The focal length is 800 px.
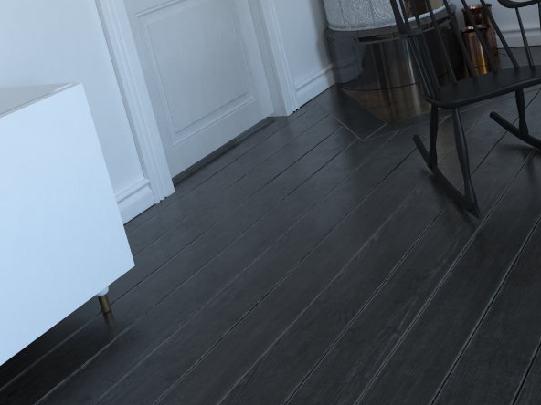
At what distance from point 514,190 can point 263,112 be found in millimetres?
1749

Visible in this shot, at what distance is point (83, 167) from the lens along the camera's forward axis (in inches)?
97.1

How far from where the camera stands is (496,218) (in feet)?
8.54

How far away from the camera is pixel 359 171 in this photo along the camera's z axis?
3.27 m

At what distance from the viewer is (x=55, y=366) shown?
2.47m

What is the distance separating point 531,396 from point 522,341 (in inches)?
8.1

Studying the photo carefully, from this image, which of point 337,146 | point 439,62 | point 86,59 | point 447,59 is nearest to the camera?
point 447,59

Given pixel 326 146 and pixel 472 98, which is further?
pixel 326 146

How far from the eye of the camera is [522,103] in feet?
9.75

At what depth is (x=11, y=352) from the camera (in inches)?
91.2

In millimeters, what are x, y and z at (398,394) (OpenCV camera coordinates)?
(298, 436, 1944)

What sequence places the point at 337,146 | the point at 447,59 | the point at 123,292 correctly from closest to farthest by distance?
the point at 123,292 < the point at 447,59 < the point at 337,146

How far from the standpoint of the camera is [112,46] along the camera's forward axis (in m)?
3.24

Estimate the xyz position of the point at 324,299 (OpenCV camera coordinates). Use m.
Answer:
(0.16, 0.28, 2.42)

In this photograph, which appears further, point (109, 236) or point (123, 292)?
point (123, 292)

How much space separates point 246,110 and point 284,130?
23 centimetres

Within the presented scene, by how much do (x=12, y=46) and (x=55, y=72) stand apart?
0.20 meters

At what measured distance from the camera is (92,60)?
126 inches

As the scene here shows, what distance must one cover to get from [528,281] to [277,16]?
7.68 ft

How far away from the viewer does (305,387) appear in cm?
206

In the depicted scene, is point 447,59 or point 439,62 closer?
point 447,59

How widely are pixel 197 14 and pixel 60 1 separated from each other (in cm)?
85

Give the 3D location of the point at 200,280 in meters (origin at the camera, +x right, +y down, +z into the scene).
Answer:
(-0.22, 0.25, 2.73)
